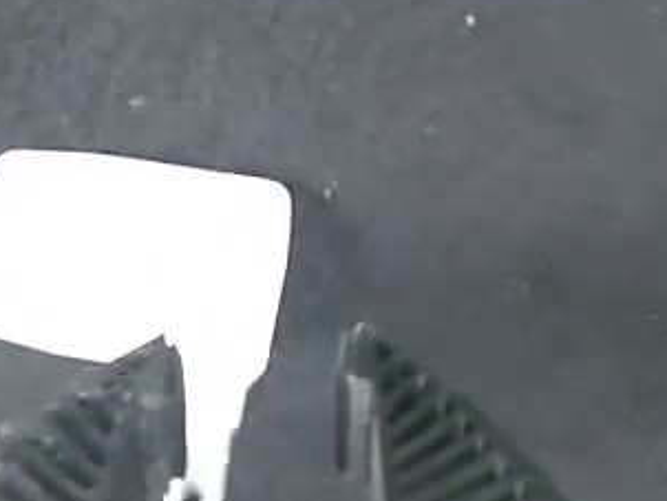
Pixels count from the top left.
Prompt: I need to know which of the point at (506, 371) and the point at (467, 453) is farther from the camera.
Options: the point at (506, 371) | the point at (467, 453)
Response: the point at (506, 371)

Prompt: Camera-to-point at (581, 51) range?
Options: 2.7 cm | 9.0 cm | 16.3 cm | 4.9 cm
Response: 16.3 cm

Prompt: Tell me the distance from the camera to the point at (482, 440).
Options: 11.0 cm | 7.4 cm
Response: 11.0 cm

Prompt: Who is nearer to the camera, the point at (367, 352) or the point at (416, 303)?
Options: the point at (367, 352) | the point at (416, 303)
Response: the point at (367, 352)

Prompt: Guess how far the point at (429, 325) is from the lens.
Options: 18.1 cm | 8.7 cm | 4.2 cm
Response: 18.1 cm

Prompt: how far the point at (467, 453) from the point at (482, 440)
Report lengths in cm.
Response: 0.3 cm.

